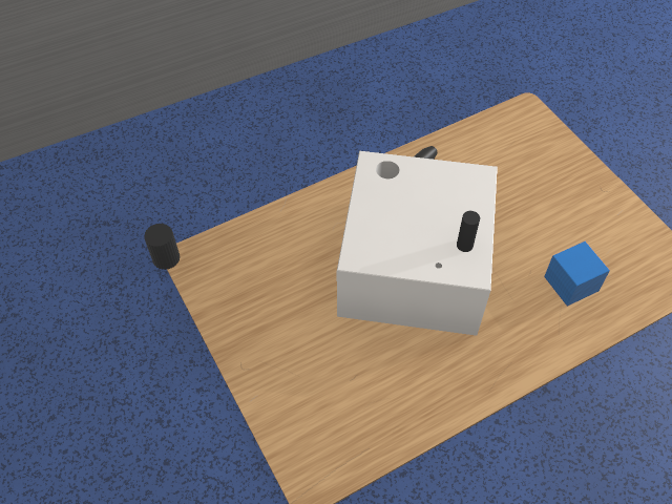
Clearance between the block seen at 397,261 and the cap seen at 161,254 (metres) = 0.113 m
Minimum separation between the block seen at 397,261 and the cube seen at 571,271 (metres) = 0.042 m
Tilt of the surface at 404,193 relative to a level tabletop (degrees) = 0 deg
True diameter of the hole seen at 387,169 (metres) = 0.015 m
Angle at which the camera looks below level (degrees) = 55 deg
